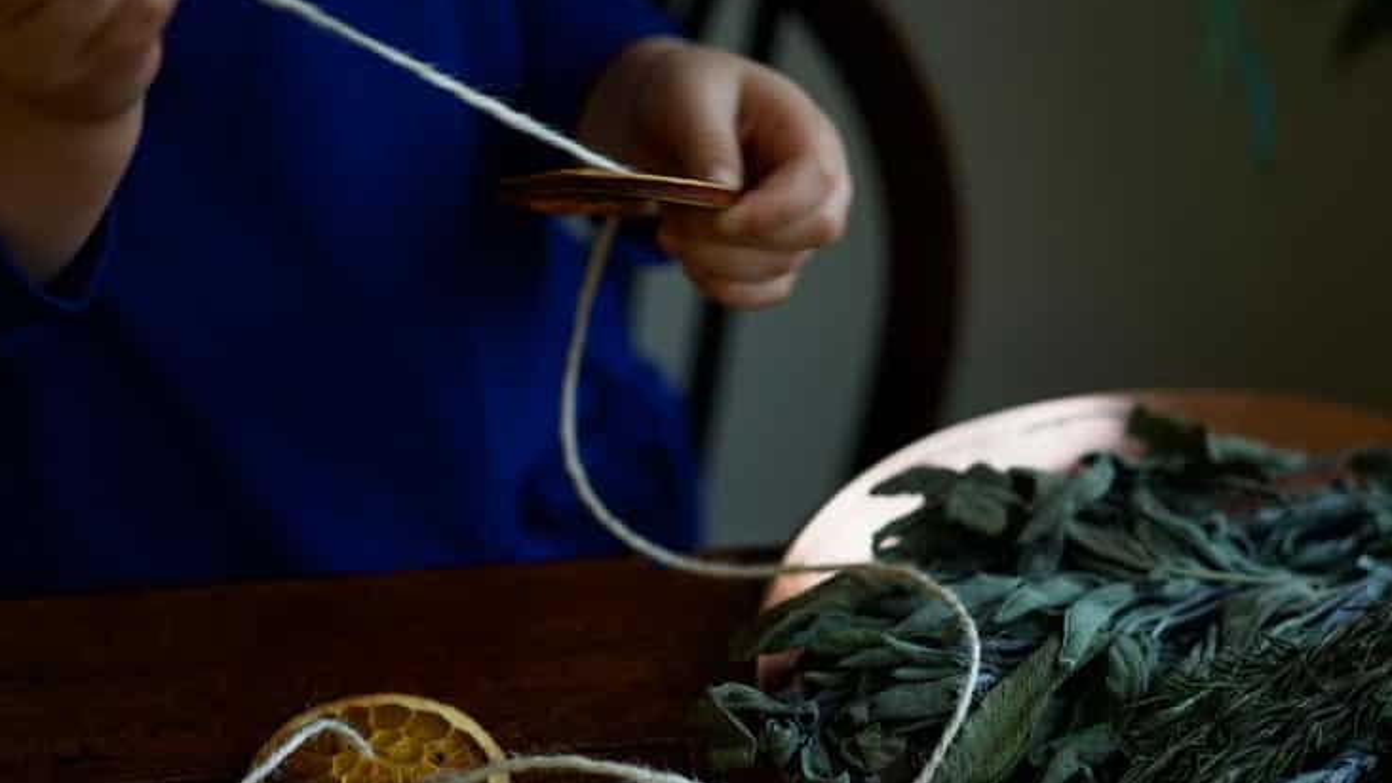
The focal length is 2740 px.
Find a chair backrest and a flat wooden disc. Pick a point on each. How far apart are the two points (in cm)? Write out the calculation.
Chair backrest: at (852, 57), depth: about 106.0 cm
Flat wooden disc: at (611, 194), depth: about 71.6 cm
Offset across the image: about 10.6 cm
Depth offset = 106.0 - 71.6 = 34.4 cm
Straight-line distance = sqrt(offset across the image^2 + depth offset^2) = sqrt(10.6^2 + 34.4^2) = 36.0 cm
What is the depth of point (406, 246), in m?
0.866
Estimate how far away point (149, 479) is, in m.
0.854
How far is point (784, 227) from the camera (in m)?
0.793
